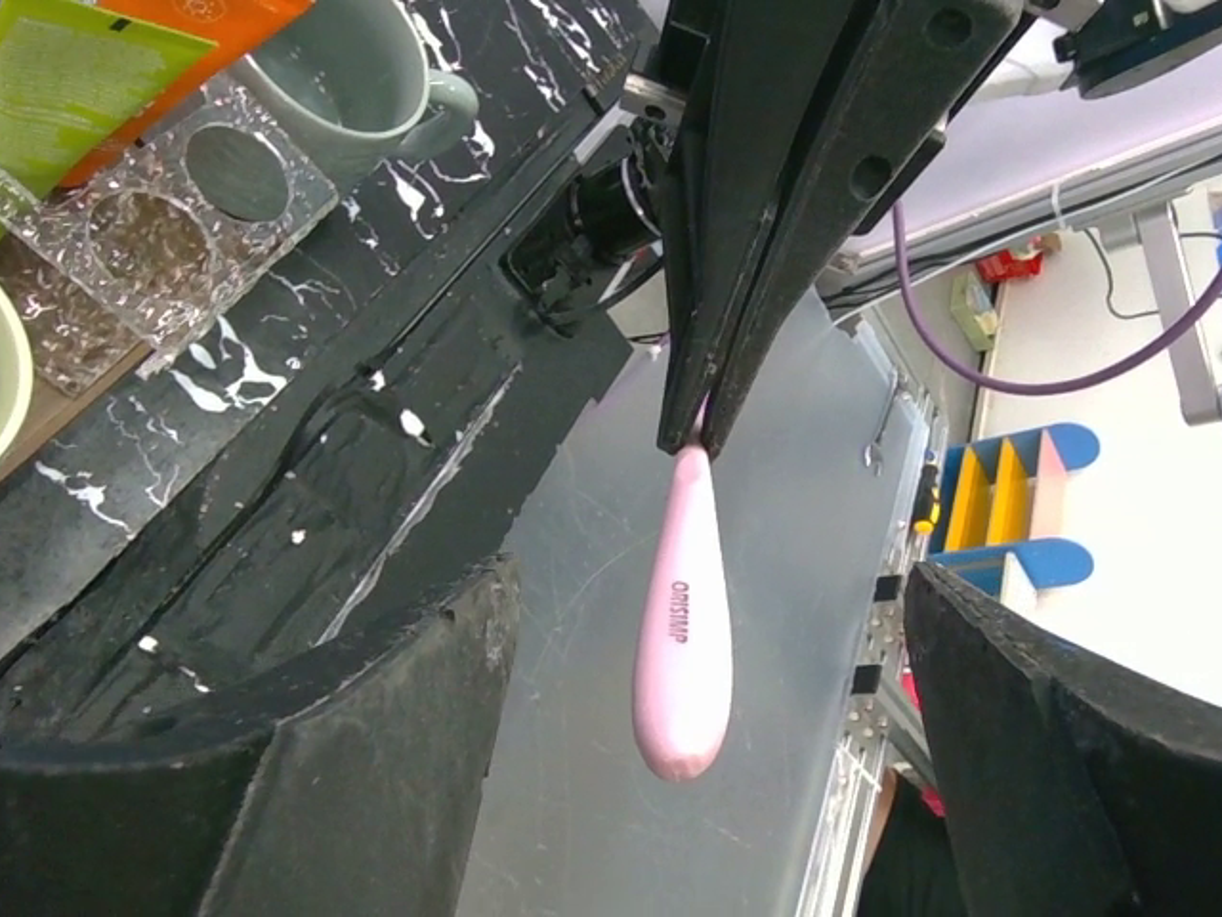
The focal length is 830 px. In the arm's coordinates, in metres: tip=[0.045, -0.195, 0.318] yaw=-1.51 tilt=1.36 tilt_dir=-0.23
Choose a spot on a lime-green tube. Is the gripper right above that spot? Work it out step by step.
Lime-green tube: at (42, 86)
Going straight down, the gripper lands at: (705, 564)
Error right in the picture: about -0.087 m
Error up in the picture: about 0.138 m
Picture right, in the arm's axes = (cos(yaw), sin(yaw)) = (cos(-1.51), sin(-1.51)) = (0.061, -0.998)
Picture up, in the arm's axes = (-sin(yaw), cos(yaw)) = (0.998, 0.061)
Move = error right * picture right + error up * picture up = -0.087 * (0.061, -0.998) + 0.138 * (0.998, 0.061) = (0.132, 0.095) m
New position = tip + move = (0.045, -0.195) + (0.132, 0.095) = (0.177, -0.100) m
Distance to move = sqrt(0.132^2 + 0.095^2) = 0.163 m
Lined up (within 0.02 m)? 0.163 >= 0.02, so no
